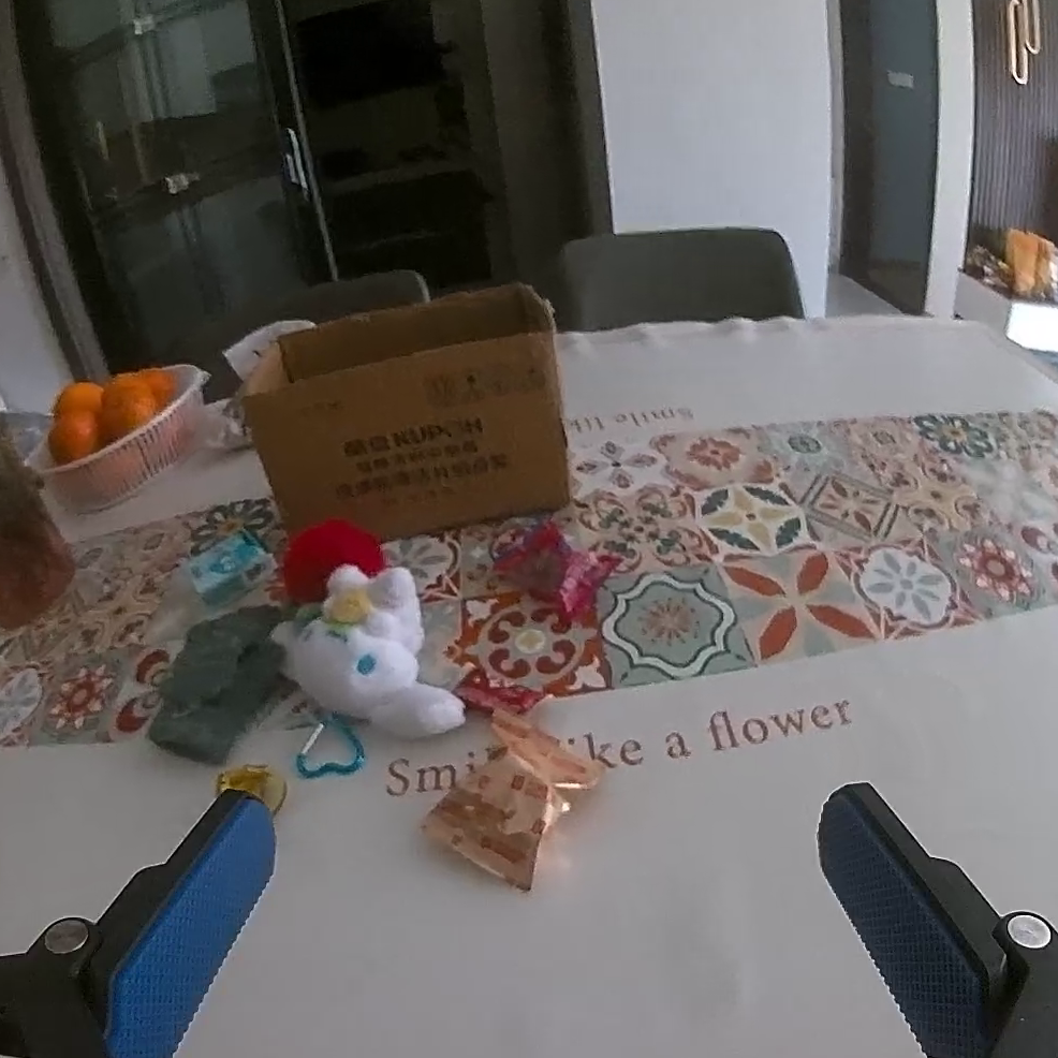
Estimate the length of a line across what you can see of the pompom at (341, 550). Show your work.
Actual size ≈ 7.2 cm
Edges: (282, 579), (374, 535)
Apparent size = √((374 - 282)² + (579 - 535)²) = 102 px
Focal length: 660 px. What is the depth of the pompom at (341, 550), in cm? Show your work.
Distance from the camera = focal length · actual size / apparent size = 660 · 7.2 / 102 = 46.6 cm
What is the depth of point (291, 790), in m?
0.364
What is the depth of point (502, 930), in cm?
29.4
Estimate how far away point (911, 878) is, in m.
0.077
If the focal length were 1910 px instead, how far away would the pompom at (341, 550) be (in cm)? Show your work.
Distance from the camera = focal length · actual size / apparent size = 1910 · 7.2 / 102 = 134.8 cm
